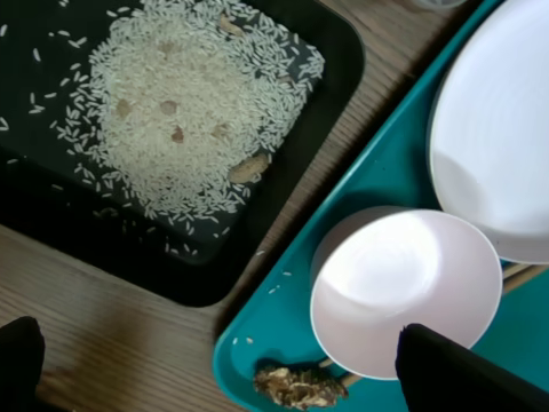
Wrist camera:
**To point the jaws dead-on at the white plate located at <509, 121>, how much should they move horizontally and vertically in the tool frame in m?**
Right: 0.190m and up: 0.016m.

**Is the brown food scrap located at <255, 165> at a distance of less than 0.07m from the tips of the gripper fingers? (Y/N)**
N.

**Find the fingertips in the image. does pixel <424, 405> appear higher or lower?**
Lower.

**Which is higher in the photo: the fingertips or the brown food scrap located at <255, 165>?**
The brown food scrap located at <255, 165>.

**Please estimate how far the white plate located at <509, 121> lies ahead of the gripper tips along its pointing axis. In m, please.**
0.172m.

